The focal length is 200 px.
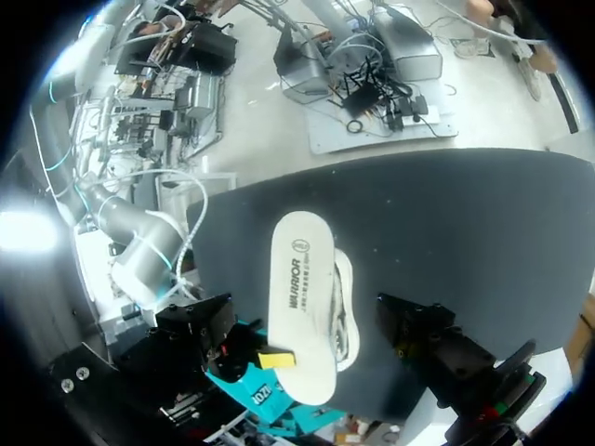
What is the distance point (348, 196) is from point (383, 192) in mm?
56

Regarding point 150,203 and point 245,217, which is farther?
point 150,203

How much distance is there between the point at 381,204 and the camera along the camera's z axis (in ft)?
0.889

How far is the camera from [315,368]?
0.176 meters

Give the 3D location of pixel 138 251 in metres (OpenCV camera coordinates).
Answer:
(-0.283, 0.038, 0.246)

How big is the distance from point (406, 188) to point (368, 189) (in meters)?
0.058

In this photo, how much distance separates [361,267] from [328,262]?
0.158 metres

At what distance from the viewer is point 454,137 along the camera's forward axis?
638mm

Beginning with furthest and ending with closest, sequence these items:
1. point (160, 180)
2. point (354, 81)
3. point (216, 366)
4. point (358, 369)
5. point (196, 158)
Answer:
point (196, 158) > point (160, 180) > point (354, 81) > point (358, 369) > point (216, 366)

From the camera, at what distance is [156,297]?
0.261m

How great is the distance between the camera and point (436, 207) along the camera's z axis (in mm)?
226

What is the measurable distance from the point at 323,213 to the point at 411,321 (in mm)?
272

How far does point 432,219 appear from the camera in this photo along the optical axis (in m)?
0.232

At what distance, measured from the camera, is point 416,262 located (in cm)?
25.4

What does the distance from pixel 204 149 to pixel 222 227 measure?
1.664 metres

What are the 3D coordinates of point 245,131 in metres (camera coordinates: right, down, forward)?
(-0.455, -0.774, 1.378)

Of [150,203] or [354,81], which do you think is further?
[150,203]

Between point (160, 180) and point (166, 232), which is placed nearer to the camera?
point (166, 232)

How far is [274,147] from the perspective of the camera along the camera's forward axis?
4.071 feet

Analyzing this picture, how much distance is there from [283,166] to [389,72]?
0.865 m

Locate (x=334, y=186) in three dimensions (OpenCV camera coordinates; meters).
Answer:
(0.050, -0.068, 0.308)

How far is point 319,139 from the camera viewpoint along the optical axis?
0.993 m

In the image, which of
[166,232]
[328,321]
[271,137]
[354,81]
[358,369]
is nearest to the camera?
[328,321]
